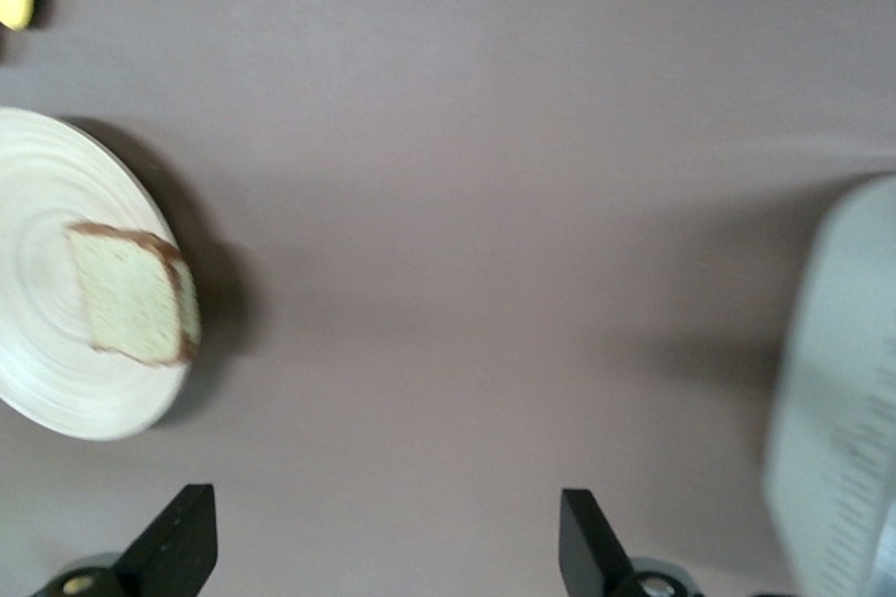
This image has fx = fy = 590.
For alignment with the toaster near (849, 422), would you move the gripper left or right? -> Compared with the jaws, the toaster near (849, 422) is off to the right.
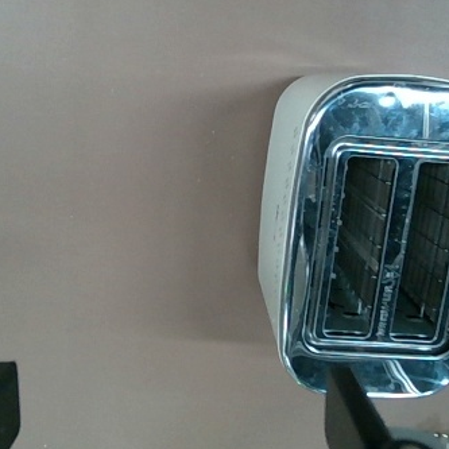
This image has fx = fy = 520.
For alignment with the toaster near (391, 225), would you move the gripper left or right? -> Compared with the jaws, the toaster near (391, 225) is off to the right.
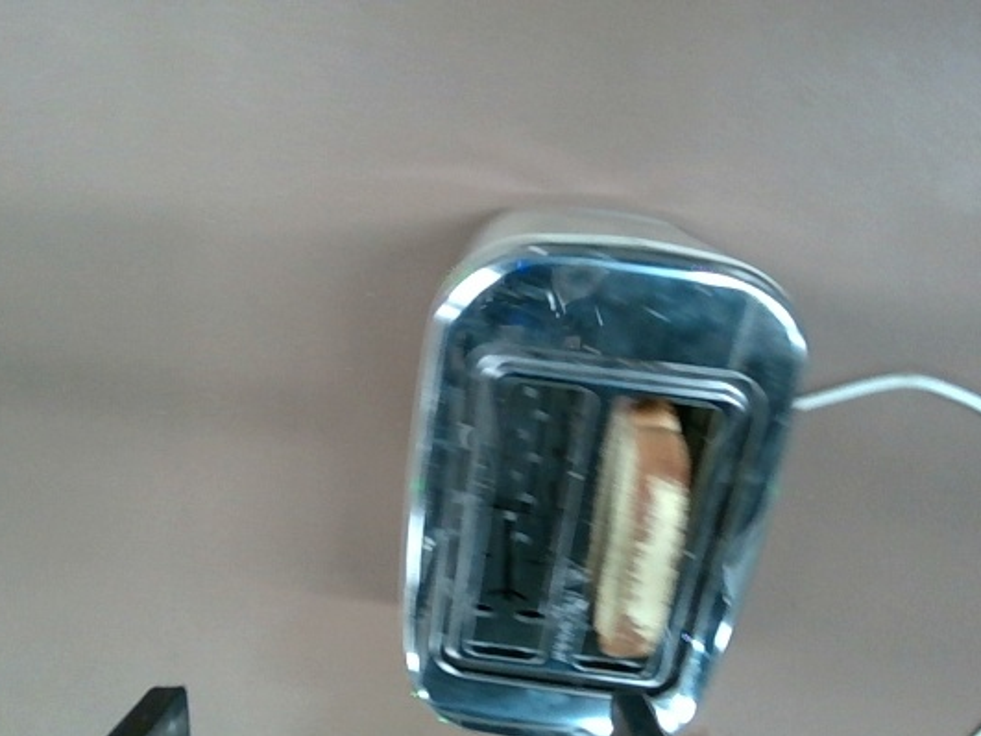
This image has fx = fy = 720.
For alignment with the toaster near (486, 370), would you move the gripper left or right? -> Compared with the jaws, the toaster near (486, 370) is off to the right.
